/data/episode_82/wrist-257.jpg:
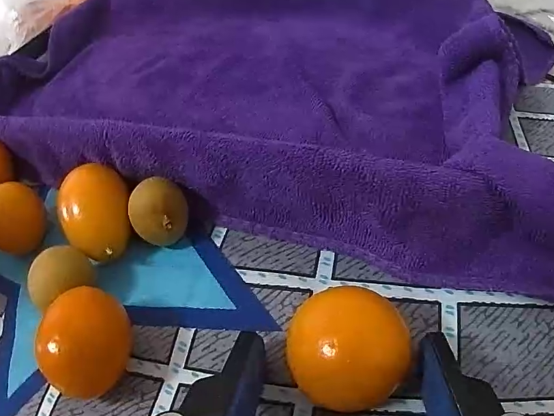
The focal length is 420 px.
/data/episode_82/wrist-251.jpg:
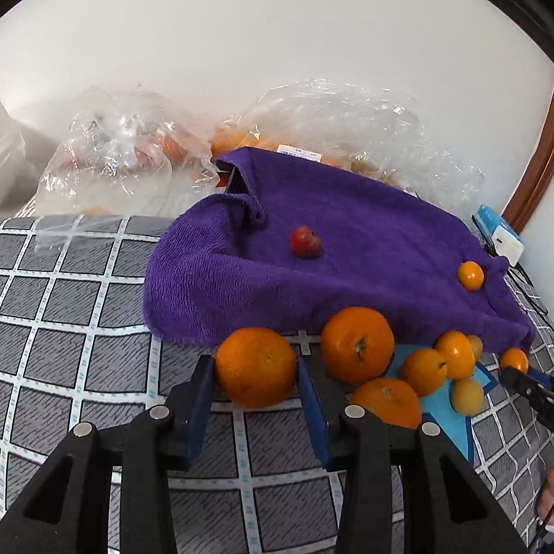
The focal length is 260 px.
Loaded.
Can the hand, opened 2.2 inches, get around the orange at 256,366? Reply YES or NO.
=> YES
